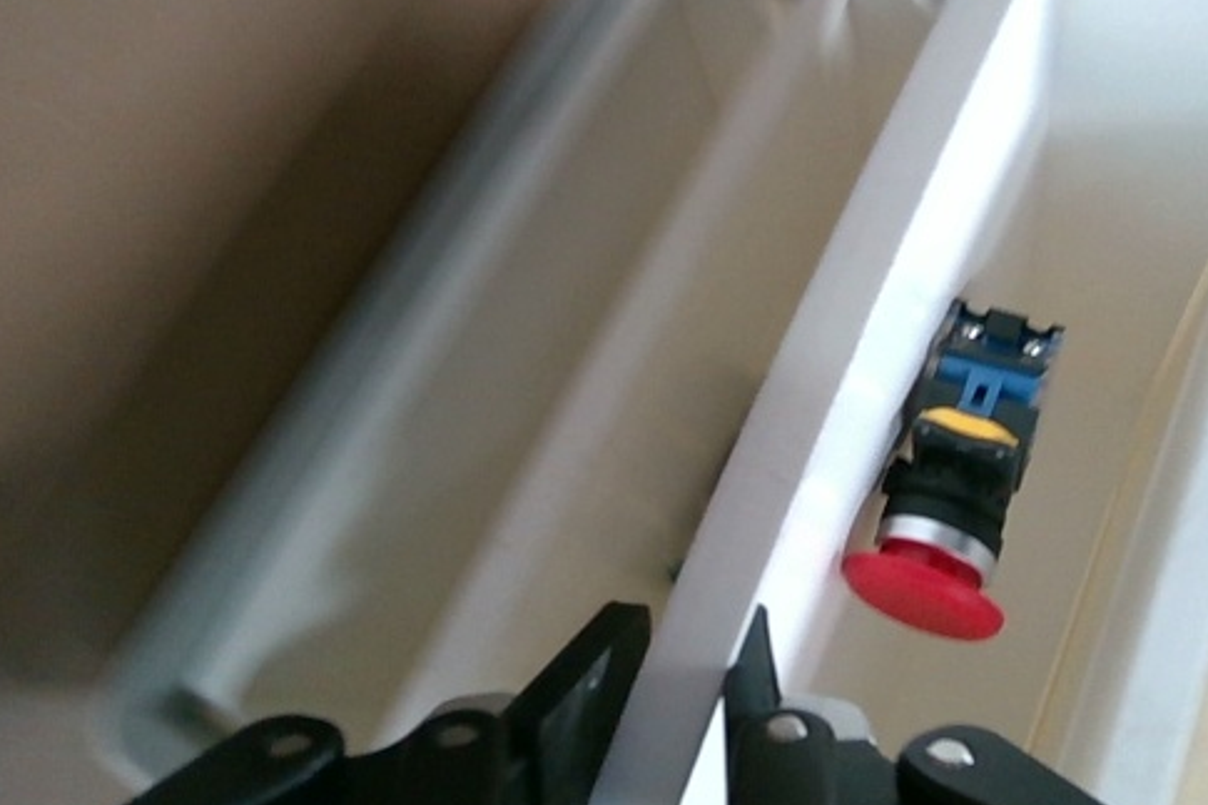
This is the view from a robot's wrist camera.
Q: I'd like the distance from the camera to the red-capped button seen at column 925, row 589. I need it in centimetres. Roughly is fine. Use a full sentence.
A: Looking through the camera, the red-capped button seen at column 925, row 589 is about 21 cm away.
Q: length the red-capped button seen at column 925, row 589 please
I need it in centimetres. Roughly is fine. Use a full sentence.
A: The real-world length of the red-capped button seen at column 925, row 589 comes to approximately 3 cm.
